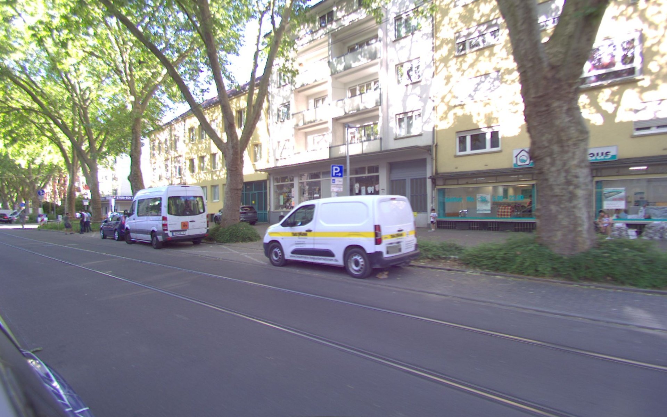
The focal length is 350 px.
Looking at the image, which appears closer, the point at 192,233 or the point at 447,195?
the point at 192,233

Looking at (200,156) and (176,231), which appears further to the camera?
(200,156)

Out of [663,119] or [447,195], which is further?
[447,195]

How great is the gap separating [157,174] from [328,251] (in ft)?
157

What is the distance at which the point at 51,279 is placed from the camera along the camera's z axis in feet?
25.8

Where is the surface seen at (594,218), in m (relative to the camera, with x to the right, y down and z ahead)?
(5.16, 0.21, 6.71)

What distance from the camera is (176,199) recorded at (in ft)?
46.6

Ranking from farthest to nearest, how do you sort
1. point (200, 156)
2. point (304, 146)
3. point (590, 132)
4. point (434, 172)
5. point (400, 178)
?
point (200, 156) > point (304, 146) > point (400, 178) > point (434, 172) > point (590, 132)

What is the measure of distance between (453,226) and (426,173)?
349 centimetres

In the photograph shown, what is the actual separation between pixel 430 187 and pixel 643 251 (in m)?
14.2

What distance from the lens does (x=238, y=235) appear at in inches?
609

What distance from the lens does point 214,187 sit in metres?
38.5

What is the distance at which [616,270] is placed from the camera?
20.2 feet

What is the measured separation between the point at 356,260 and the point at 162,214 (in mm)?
9693

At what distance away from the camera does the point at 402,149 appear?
19.8 meters

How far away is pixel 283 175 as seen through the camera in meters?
29.8

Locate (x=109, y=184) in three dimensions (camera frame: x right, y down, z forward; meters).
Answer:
(-40.80, -4.11, 64.77)

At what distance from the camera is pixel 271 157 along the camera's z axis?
30965 mm

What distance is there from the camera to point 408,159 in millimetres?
21222

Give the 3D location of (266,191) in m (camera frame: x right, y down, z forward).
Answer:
(-6.61, -1.64, 37.37)

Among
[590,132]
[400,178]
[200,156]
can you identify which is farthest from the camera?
[200,156]

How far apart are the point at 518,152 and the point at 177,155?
4002 cm

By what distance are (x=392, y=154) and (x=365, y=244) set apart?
14607mm
